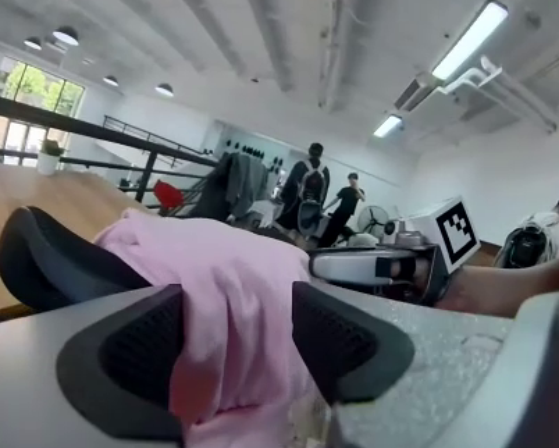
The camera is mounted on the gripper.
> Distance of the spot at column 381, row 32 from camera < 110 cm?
No
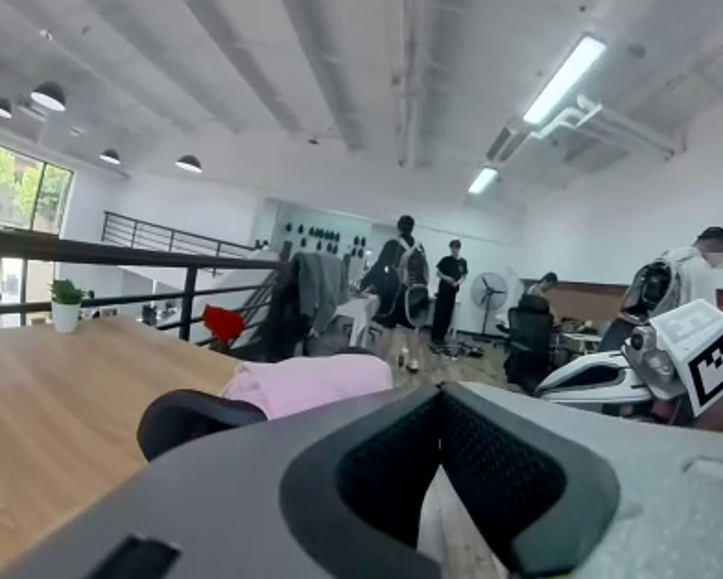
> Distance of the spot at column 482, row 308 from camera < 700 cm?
Yes
